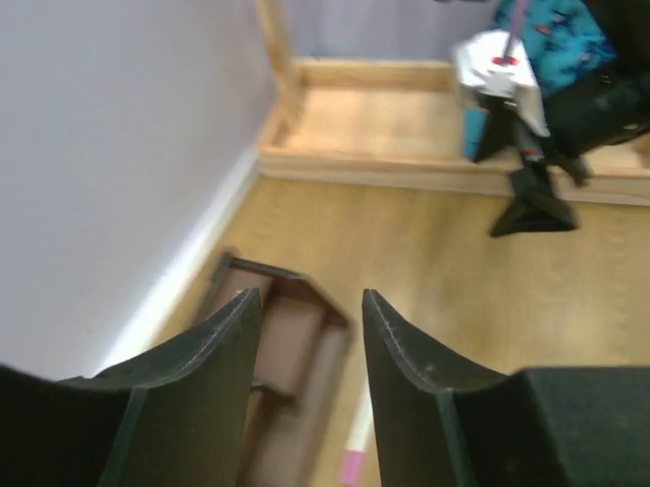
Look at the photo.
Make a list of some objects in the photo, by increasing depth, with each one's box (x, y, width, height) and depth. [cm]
brown storage box: [196, 253, 155, 234], 38.0 cm
white pink marker: [339, 381, 34, 105], 40.6 cm
wooden shelf: [258, 29, 392, 177], 63.8 cm

